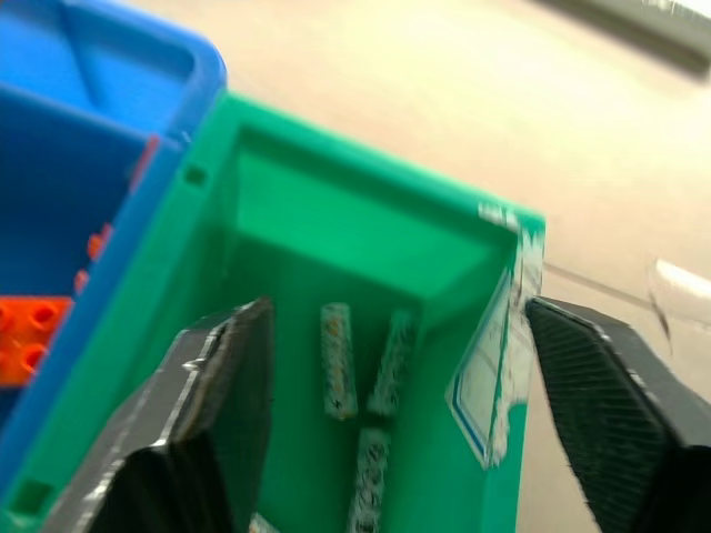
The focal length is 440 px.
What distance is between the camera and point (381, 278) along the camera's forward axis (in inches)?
7.87

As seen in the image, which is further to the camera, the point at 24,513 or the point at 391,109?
the point at 391,109

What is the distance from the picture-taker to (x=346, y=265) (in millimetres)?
198

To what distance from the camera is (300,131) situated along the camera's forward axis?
0.14 m

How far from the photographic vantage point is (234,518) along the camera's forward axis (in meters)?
0.06

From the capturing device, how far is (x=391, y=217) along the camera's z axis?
0.505ft

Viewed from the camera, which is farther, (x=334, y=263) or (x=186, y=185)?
(x=334, y=263)

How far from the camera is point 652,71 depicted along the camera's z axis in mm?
298

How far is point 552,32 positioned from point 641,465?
1.012 ft

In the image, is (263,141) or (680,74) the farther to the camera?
(680,74)

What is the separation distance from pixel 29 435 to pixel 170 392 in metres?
0.07

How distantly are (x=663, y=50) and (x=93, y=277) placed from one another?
0.38 metres

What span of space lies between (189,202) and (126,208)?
0.062 ft

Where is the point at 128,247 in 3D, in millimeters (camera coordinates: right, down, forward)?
(-61, -5, 120)

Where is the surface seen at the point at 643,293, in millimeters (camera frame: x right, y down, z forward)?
(155, 14, 228)

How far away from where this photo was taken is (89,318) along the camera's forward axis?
0.11m

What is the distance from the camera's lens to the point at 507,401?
0.395ft
